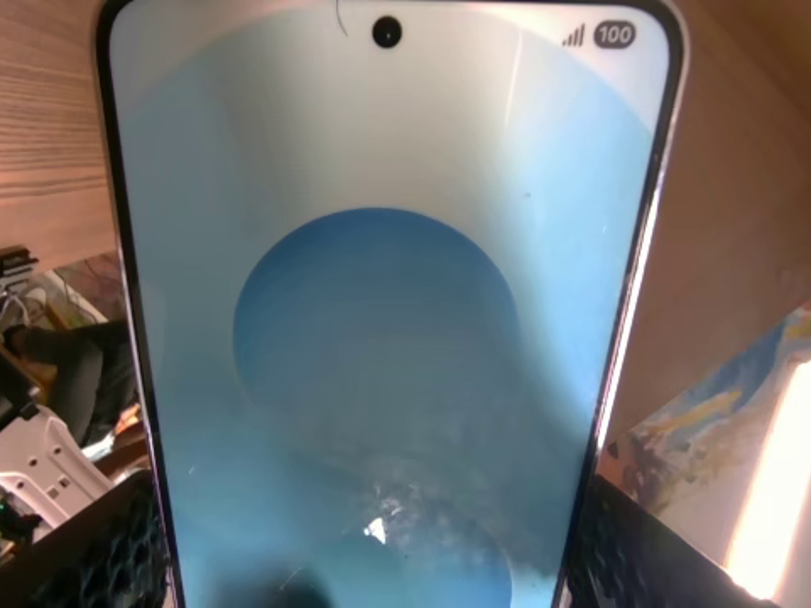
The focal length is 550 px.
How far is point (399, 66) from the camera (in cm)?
6.6
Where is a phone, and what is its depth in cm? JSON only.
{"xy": [389, 157], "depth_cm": 7.1}
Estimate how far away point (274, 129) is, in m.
0.071
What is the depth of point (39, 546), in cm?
6.5
